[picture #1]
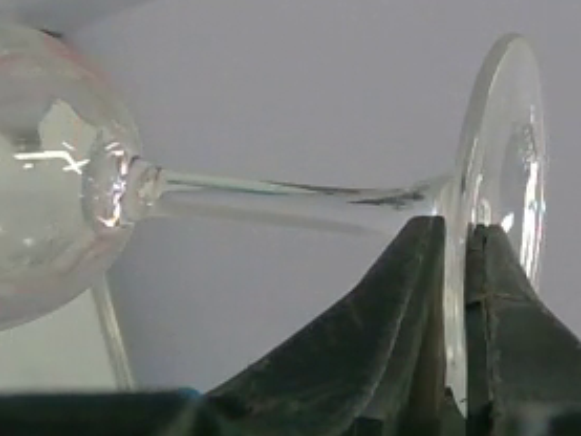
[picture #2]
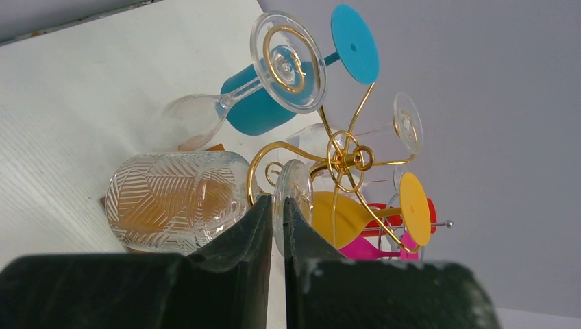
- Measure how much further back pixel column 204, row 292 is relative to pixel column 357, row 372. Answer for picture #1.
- approximately 0.914 m
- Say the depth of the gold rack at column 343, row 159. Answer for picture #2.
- approximately 0.269 m
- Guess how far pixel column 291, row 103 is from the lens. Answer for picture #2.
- approximately 0.198 m
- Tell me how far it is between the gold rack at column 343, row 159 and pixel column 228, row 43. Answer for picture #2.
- approximately 0.469 m
